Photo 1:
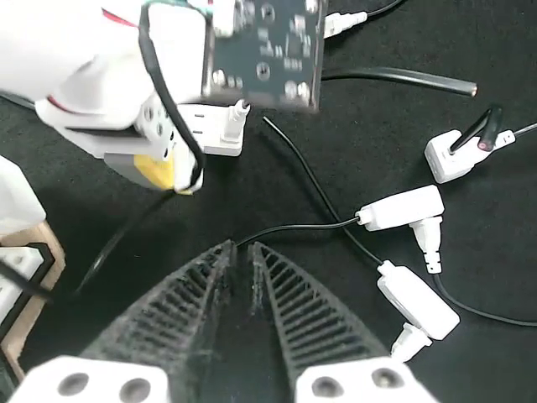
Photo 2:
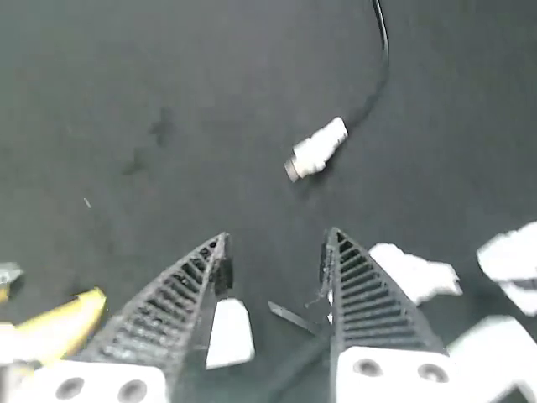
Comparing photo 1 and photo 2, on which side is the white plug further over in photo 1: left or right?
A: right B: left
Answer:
A
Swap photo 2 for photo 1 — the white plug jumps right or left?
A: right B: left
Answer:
A
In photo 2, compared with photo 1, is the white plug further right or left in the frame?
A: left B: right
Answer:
A
